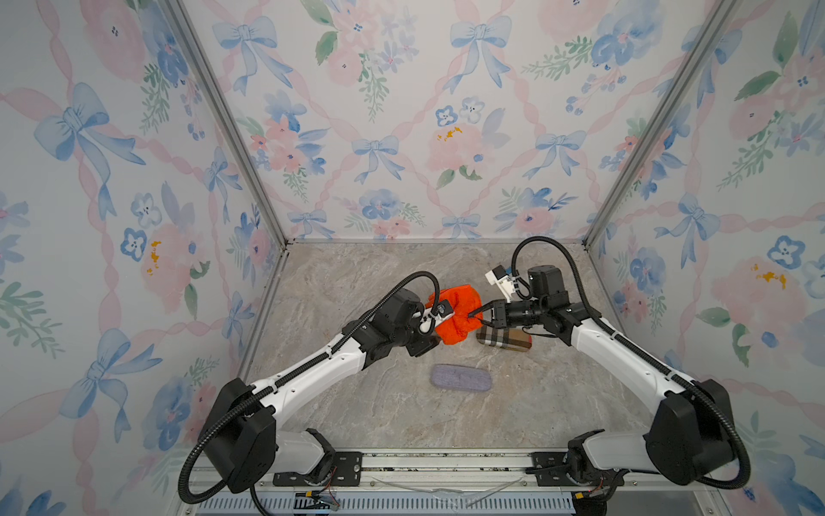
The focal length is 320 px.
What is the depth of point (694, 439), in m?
0.42
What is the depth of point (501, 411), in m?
0.85
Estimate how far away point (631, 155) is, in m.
0.98
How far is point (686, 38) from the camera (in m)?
0.76
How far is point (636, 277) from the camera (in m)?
1.01
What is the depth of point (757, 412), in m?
0.65
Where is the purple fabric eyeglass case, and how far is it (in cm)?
(456, 377), 86.5 cm
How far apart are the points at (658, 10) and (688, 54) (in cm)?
14.1
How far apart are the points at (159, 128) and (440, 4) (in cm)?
66.7
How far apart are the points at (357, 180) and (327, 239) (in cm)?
29.9
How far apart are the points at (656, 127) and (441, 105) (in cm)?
60.0
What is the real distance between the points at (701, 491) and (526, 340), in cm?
49.5
